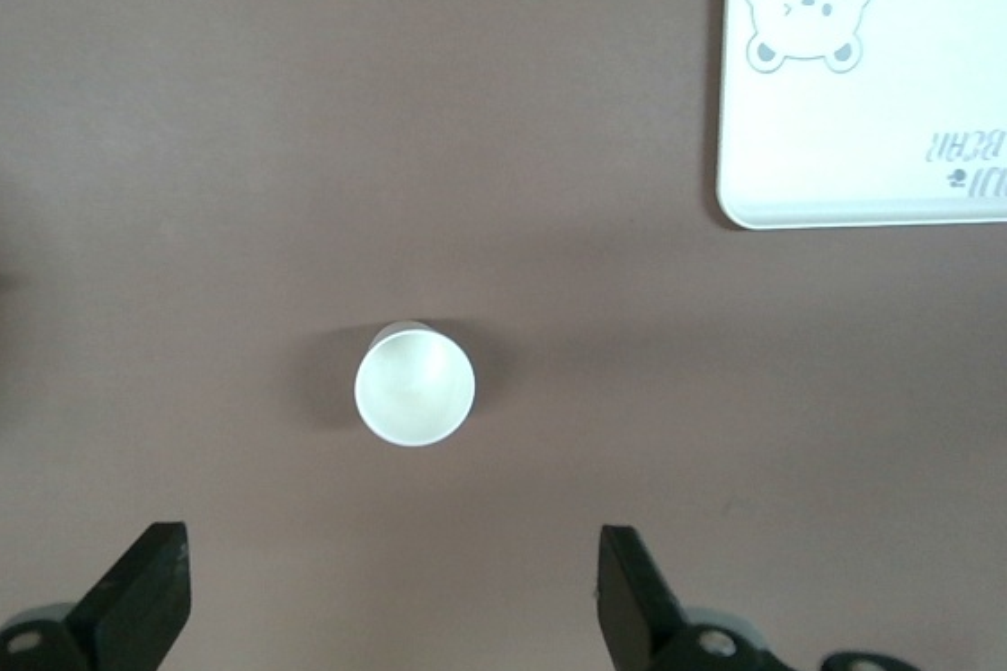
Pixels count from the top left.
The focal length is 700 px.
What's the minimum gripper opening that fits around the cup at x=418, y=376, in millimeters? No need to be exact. 74
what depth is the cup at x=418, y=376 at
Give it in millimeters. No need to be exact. 447
